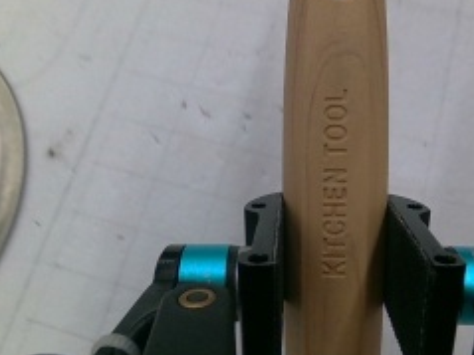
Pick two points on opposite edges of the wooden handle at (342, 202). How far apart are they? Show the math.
True span ≈ 2.0 cm
Endpoints: (284, 202), (385, 202)
Apparent span = 385 − 284 = 101 px
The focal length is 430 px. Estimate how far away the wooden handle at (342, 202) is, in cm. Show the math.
Depth = focal length × true span ÷ apparent span = 430 × 2.0 ÷ 101 = 8.5 cm
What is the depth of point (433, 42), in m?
0.172
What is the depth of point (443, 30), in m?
0.173
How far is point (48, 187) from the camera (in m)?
0.159
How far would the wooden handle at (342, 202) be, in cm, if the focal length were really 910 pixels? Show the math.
Depth = focal length × true span ÷ apparent span = 910 × 2.0 ÷ 101 = 18.0 cm
